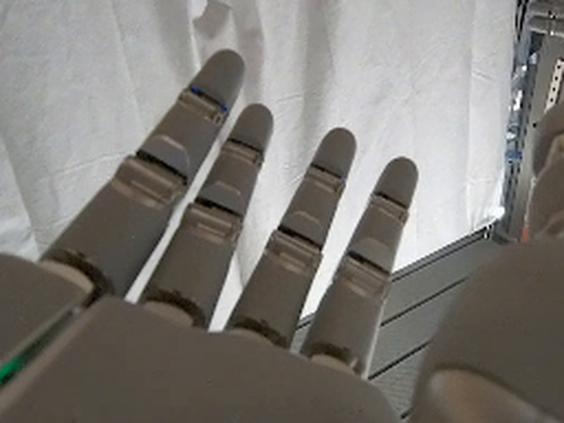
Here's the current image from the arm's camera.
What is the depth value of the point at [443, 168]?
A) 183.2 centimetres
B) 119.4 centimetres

B)

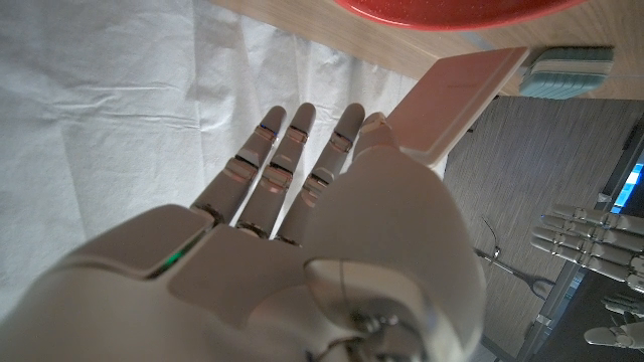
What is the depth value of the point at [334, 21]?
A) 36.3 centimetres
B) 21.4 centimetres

A)

